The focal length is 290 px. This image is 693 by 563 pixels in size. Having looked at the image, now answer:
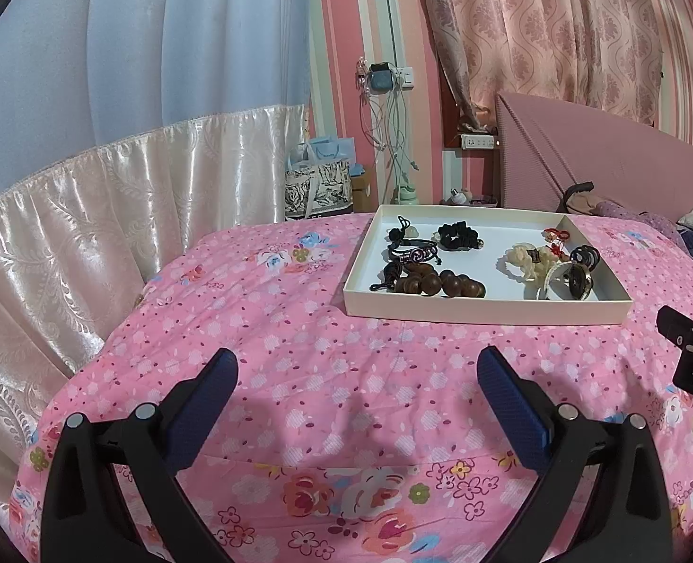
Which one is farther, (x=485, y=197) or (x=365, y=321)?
(x=485, y=197)

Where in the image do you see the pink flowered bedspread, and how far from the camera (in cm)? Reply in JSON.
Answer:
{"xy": [271, 308], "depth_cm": 31.9}

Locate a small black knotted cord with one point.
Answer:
(399, 234)

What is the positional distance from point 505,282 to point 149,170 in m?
0.53

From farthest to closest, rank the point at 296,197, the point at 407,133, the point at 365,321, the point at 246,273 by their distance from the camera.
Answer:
the point at 407,133 → the point at 296,197 → the point at 246,273 → the point at 365,321

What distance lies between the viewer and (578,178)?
0.91 meters

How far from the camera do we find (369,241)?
1.297 feet

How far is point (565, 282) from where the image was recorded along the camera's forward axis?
0.29 meters

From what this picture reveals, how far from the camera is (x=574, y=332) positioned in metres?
0.23

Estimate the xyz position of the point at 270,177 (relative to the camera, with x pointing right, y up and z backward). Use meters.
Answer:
(-0.185, 0.248, -0.656)

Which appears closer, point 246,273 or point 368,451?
point 368,451

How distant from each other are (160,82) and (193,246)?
0.33 m

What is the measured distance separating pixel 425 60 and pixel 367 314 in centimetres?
111.6

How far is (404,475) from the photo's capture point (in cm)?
15.9

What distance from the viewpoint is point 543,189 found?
964 mm

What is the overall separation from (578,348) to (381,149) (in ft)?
3.62

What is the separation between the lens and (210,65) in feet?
1.36

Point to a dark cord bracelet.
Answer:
[415, 251]

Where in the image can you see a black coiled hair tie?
(585, 254)

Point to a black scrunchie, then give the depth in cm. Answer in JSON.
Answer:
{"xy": [460, 235], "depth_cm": 40.6}

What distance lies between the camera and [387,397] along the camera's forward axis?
8.53 inches

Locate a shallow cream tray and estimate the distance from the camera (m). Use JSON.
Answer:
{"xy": [479, 311], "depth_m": 0.259}

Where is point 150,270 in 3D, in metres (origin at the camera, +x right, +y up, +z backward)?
(-0.344, 0.015, -0.430)
